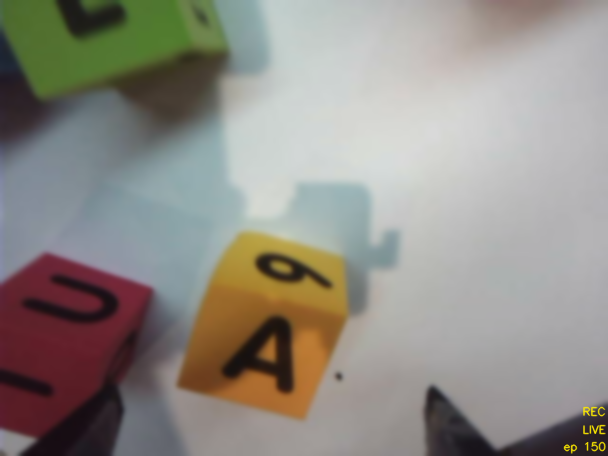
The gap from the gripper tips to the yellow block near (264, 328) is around 5.7 cm.
